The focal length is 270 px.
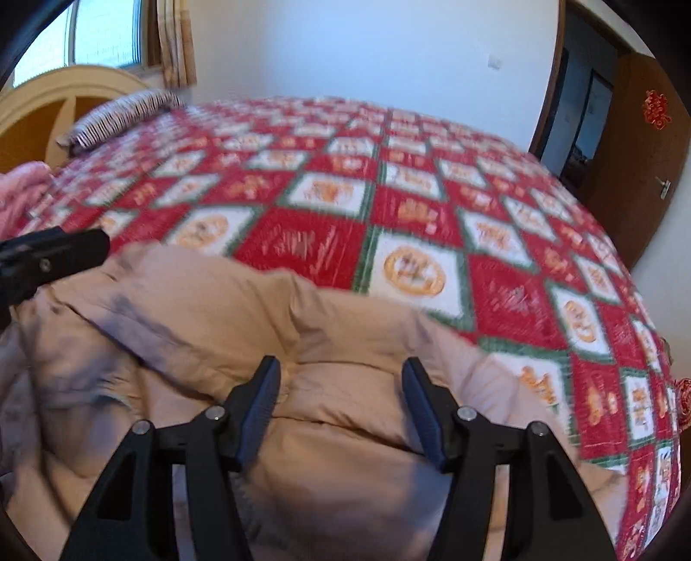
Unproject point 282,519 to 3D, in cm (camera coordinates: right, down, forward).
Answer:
(-2.1, 8.6, 7.2)

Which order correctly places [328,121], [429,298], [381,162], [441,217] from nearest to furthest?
[429,298]
[441,217]
[381,162]
[328,121]

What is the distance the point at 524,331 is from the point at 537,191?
0.405m

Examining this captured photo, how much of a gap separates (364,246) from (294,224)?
2.49 inches

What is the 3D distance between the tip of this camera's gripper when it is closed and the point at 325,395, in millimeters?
25

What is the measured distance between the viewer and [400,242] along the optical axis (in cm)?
21.2

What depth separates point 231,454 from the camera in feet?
0.202

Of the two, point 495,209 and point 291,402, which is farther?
point 495,209

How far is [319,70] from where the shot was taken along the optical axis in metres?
1.209

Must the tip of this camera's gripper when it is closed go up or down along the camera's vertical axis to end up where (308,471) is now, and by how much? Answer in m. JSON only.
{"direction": "down", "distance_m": 0.029}

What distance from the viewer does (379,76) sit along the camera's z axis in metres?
1.204

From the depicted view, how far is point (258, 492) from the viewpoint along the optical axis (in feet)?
0.251

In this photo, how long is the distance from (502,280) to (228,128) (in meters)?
0.601

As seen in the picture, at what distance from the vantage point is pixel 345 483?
0.079 m

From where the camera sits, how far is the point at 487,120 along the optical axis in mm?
1262

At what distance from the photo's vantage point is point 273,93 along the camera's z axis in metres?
1.338

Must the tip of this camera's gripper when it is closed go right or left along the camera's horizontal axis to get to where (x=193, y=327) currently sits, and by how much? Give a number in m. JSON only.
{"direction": "left", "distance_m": 0.069}

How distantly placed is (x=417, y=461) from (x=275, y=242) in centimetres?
17.6

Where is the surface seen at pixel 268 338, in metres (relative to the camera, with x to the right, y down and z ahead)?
(-0.034, 0.021, 0.125)

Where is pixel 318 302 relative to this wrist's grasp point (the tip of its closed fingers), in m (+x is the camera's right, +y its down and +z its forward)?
(-0.011, -0.032, 0.004)

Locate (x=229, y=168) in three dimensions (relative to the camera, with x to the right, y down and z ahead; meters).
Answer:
(-0.146, -0.168, 0.303)

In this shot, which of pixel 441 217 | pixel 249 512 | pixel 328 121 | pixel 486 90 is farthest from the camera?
pixel 486 90

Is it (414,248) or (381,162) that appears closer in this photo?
(414,248)

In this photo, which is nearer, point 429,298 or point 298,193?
point 429,298

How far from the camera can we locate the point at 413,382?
3.87 inches

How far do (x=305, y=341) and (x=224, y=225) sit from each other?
146 millimetres

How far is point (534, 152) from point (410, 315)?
208.9 cm
